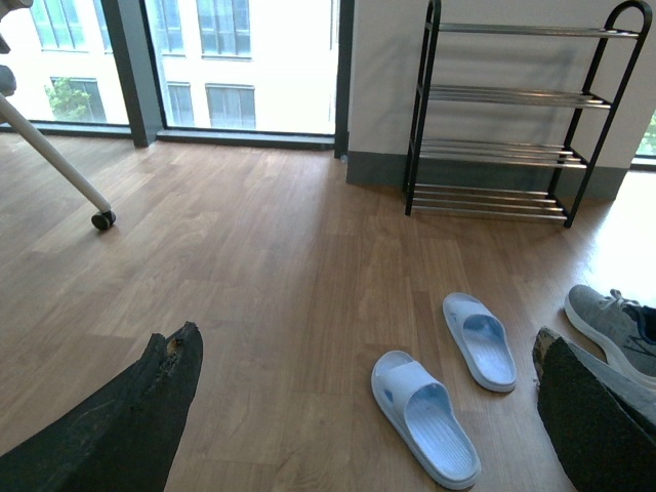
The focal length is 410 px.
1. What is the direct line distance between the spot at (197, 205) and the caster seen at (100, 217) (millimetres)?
About 276 millimetres, straight-line.
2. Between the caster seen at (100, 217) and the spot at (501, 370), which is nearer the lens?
The spot at (501, 370), I think.
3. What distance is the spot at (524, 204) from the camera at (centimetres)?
About 129.6 centimetres.
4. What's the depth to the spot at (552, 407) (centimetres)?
9.1 centimetres from the camera.
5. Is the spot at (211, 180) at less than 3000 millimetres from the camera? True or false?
true
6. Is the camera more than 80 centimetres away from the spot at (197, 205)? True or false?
true
